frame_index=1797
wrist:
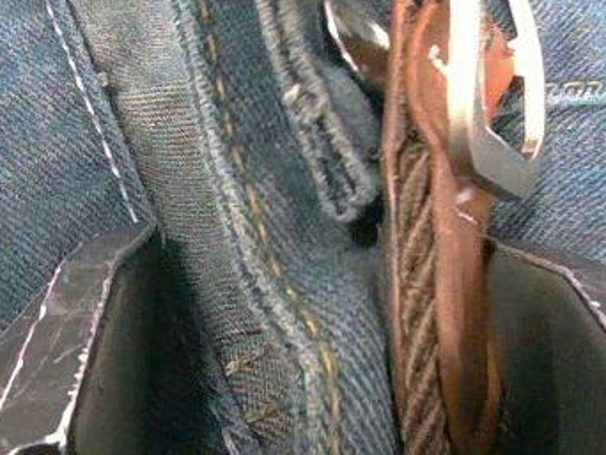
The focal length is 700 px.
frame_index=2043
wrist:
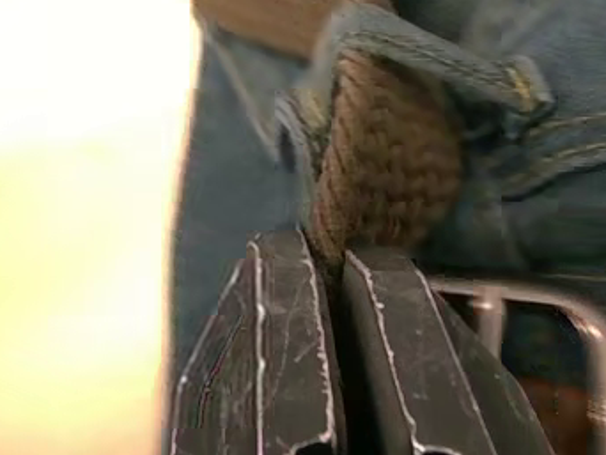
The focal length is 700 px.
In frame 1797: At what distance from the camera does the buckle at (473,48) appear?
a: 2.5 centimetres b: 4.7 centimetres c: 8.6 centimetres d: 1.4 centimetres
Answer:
c
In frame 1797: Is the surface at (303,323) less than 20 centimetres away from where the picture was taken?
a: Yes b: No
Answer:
a
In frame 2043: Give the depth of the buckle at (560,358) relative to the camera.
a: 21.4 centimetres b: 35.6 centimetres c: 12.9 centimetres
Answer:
c
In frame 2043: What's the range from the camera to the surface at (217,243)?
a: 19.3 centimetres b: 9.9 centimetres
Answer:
a
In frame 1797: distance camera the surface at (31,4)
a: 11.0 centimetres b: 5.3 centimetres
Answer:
a
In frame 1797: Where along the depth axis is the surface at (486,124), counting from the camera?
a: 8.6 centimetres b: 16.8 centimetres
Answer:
a
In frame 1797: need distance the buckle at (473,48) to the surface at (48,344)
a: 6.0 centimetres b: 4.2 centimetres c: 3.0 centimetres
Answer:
a
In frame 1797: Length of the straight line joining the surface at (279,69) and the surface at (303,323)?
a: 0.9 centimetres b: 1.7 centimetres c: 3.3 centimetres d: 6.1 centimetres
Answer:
c
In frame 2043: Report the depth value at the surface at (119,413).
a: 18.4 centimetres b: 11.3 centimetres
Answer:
a
